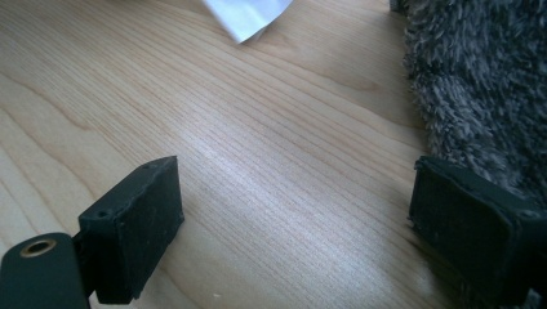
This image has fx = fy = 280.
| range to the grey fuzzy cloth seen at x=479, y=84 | 0.101 m |
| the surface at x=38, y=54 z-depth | 0.140 m |
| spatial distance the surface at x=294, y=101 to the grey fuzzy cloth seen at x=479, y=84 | 0.070 m |
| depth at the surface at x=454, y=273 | 0.091 m |
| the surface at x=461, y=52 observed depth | 0.098 m |
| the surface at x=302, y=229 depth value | 0.098 m |
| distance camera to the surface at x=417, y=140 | 0.115 m |
